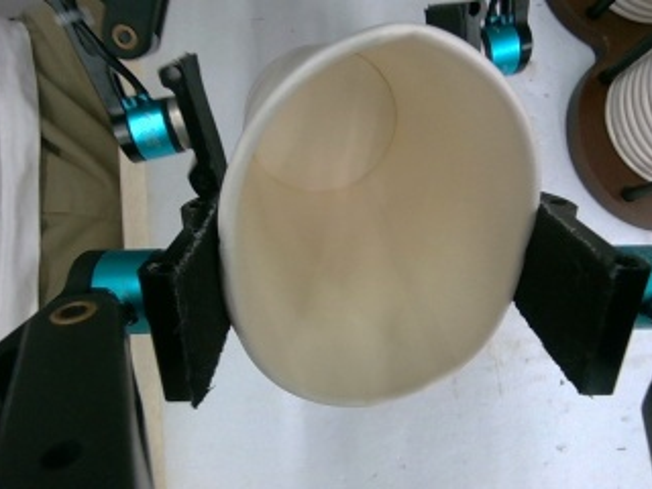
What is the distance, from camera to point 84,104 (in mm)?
298

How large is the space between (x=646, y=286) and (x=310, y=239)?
9.3cm

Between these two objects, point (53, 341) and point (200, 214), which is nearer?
point (53, 341)

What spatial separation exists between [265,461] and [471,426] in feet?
0.333

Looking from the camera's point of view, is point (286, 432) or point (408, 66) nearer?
point (408, 66)

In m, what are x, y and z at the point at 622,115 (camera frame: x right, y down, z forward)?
(0.151, -0.066, 0.219)

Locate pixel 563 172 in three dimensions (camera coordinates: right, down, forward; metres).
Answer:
(0.129, -0.039, 0.237)

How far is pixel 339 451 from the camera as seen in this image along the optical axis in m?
0.212

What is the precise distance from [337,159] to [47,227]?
0.672ft

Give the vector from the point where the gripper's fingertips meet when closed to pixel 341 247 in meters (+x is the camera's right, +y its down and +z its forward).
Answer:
(-0.007, -0.005, 0.033)

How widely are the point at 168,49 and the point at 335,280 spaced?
0.566ft

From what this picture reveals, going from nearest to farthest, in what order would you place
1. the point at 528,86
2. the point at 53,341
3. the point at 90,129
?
the point at 53,341 → the point at 528,86 → the point at 90,129

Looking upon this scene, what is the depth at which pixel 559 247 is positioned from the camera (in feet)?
0.281

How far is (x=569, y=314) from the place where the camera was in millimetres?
83

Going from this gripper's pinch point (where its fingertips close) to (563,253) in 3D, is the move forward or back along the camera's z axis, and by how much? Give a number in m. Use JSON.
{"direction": "back", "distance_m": 0.028}

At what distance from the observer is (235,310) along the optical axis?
3.60 inches

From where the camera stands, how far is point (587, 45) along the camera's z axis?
24.8 cm

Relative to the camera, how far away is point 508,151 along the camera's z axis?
93 mm

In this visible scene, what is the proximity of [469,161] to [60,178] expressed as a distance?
0.260m

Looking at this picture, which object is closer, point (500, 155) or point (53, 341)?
point (53, 341)

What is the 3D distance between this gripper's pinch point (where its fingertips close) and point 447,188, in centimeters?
3.2

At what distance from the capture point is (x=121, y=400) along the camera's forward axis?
0.054 meters

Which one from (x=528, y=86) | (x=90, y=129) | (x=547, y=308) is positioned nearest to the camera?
(x=547, y=308)

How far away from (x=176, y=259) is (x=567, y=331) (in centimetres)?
7.5

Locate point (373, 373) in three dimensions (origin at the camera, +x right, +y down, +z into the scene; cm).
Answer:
(1.1, 3.1, 10.5)

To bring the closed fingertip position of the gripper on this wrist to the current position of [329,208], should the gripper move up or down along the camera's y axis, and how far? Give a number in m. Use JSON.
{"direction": "up", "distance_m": 0.019}

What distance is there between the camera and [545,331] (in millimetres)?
92
